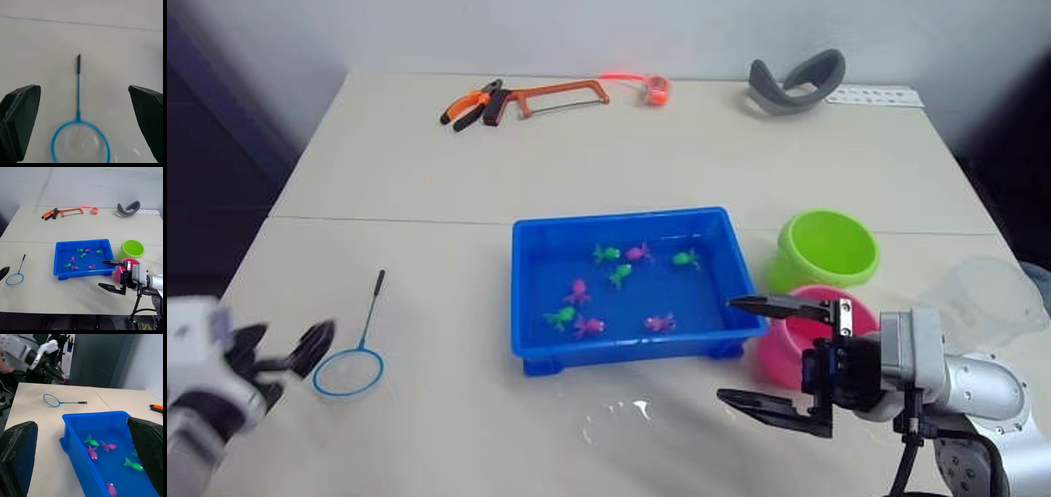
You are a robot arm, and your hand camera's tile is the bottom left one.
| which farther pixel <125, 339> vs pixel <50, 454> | pixel <125, 339> |
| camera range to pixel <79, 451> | 248 millimetres |
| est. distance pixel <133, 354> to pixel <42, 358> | 754 millimetres |
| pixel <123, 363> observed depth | 999 millimetres |
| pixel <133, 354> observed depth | 944 millimetres |
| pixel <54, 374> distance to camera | 451 millimetres |
